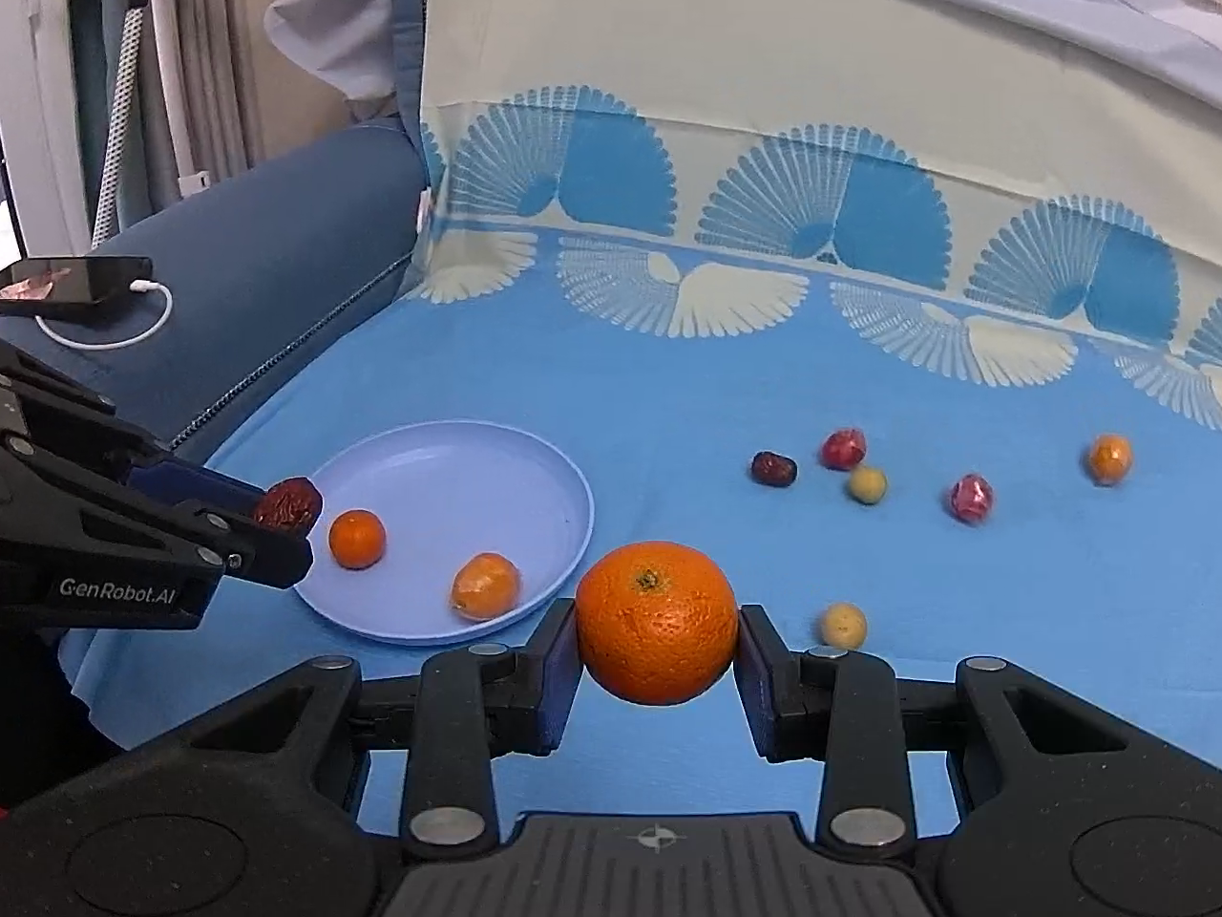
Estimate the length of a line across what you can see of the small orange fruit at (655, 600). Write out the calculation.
True span ≈ 3.2 cm
Opposite edges: (650, 541), (664, 704)
Span in pixels = √((664 - 650)² + (704 - 541)²) = 164 px
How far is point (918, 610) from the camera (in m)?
0.40
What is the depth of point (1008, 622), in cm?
39.3
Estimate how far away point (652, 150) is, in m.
0.72
